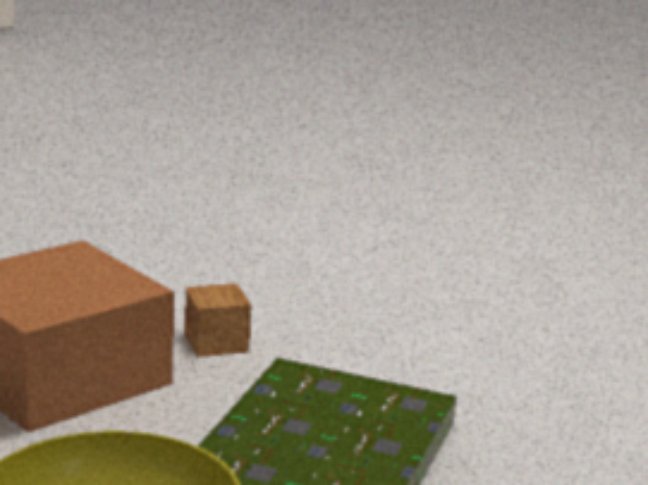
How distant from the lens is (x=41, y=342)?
1.11 meters

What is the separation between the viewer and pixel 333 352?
4.265ft

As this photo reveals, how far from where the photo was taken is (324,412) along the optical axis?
1130mm

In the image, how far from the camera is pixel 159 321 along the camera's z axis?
1184 millimetres

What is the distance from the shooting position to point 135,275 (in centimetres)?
121.0

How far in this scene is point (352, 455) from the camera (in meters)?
1.07

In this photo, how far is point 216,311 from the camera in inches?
49.62
